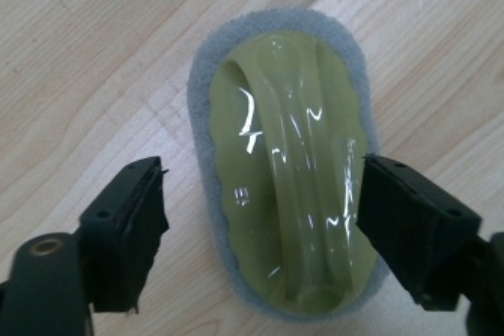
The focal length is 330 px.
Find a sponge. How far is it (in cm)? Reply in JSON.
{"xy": [312, 296], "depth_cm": 12.2}
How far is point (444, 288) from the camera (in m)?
0.071
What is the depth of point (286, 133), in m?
0.116
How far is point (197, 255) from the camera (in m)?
0.166
